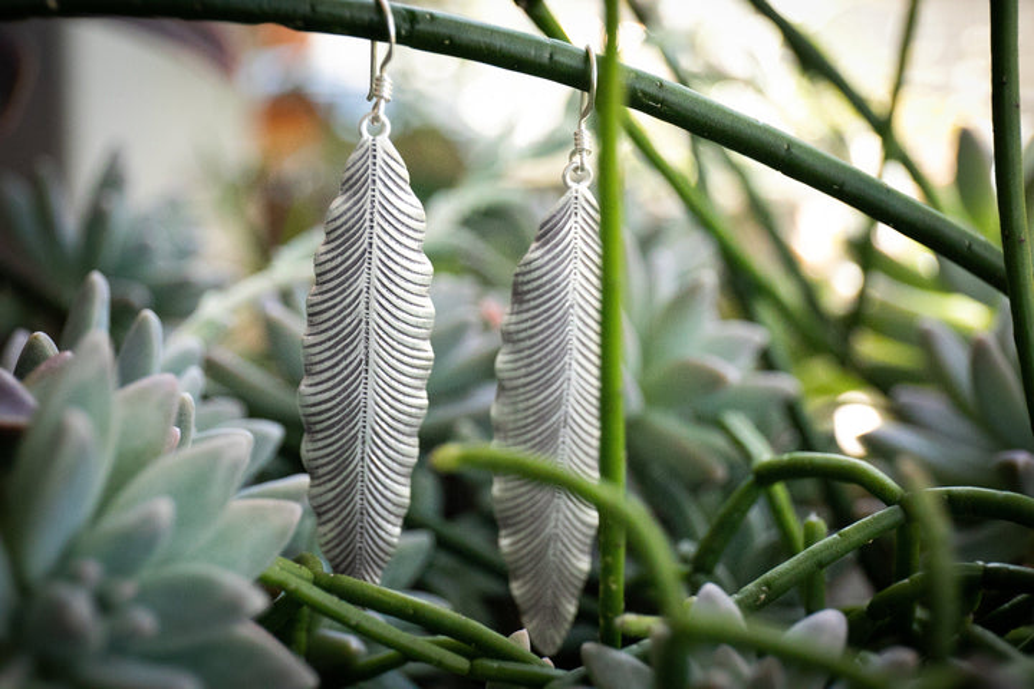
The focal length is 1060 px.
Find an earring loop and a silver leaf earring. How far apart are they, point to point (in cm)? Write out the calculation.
Earring loop: pixel (580, 134), depth ≈ 11.3 cm
Silver leaf earring: pixel (553, 401), depth ≈ 11.4 cm
Gap in the image plane ≈ 2.9 cm
Depth gap = 11.4 − 11.3 = 0.1 cm
Total distance = √(gap in the image plane² + depth gap²) = √(2.9² + 0.1²) = 2.9 cm
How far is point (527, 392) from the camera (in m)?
0.11
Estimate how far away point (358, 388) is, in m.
0.11
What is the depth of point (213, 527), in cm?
9.4
